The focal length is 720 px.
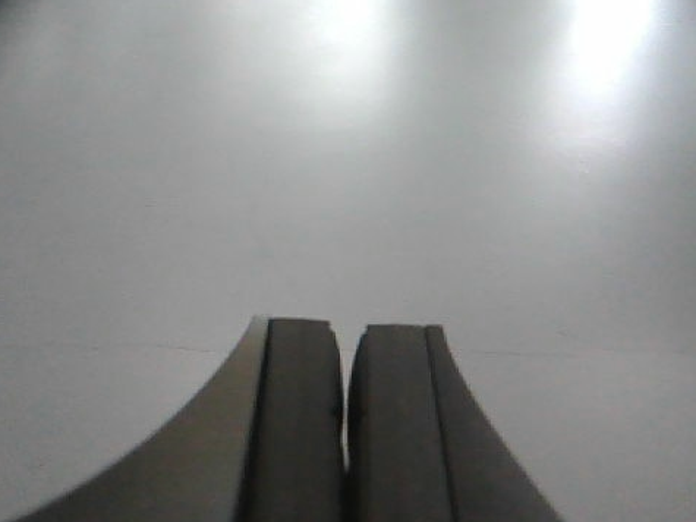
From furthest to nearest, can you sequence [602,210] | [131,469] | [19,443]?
[602,210], [19,443], [131,469]

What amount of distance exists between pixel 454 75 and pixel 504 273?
78.5 cm

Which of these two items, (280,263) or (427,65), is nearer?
(280,263)

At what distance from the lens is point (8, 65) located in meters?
2.054

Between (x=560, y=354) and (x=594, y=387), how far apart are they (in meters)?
0.082

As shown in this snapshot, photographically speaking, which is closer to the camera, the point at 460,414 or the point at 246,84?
the point at 460,414

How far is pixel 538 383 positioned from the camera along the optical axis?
4.118 feet

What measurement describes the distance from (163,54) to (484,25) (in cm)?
99.6

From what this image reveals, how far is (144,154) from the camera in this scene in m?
1.728

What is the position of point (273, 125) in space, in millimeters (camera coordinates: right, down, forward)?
(-191, -346, 1823)

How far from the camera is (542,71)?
80.17 inches

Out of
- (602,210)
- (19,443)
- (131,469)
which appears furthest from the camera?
(602,210)

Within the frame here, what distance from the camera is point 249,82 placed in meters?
1.971

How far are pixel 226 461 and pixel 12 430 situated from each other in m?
1.234

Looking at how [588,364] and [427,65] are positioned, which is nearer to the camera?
[588,364]

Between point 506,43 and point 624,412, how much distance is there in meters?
1.307

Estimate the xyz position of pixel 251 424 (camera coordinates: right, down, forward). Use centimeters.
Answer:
(-1.2, 2.1, 9.4)

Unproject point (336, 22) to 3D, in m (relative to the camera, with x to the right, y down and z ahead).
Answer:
(-0.036, -0.749, 2.231)

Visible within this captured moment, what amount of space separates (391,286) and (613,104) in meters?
0.915

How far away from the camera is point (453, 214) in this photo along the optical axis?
1568 mm

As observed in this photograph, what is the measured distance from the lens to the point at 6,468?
1.126 m

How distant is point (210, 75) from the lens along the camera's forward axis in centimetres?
199.8

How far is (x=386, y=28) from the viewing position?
222.8 centimetres
